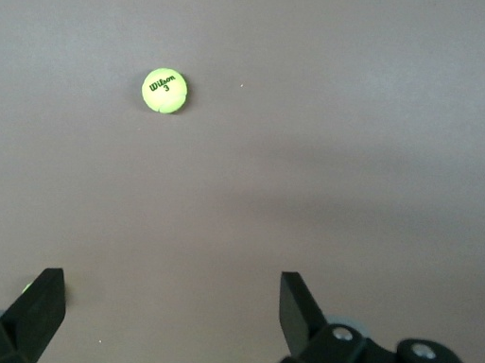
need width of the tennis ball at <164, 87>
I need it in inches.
2.6 inches
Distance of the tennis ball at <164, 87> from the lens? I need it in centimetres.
54.1 centimetres
